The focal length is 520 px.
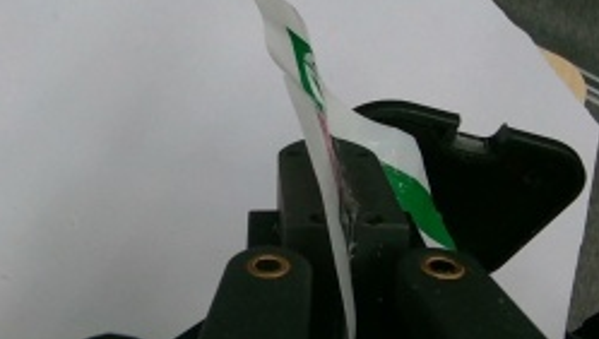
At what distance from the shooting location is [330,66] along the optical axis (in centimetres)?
33.6

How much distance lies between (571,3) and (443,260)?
63.56 inches

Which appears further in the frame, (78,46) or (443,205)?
(78,46)

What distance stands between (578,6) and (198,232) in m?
1.51

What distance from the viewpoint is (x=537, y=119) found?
35.4cm

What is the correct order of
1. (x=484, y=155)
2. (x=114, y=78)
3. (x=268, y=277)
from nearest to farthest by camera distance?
1. (x=268, y=277)
2. (x=484, y=155)
3. (x=114, y=78)

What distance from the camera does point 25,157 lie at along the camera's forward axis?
0.886 ft

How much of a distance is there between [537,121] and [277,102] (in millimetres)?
175

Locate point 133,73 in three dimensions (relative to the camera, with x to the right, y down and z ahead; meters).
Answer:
(-0.099, -0.057, 0.304)

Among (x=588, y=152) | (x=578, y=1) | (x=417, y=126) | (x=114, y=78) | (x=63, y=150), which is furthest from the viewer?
(x=578, y=1)

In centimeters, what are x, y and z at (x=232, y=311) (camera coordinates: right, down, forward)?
(-0.8, 1.7, 6.4)

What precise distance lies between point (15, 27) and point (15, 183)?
4.04 inches

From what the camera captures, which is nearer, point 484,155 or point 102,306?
point 484,155

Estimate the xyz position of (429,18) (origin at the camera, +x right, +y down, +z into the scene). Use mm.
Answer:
(92, -108, 372)

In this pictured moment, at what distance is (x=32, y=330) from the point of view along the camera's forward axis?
0.780 feet

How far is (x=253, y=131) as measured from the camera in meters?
0.31

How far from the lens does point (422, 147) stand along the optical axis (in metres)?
0.13

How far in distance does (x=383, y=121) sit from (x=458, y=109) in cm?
23.6

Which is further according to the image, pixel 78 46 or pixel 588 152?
pixel 588 152

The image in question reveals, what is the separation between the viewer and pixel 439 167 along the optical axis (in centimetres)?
14.3

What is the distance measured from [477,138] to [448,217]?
0.03 metres

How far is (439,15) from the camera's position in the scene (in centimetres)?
37.5

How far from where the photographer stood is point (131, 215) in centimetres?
27.0
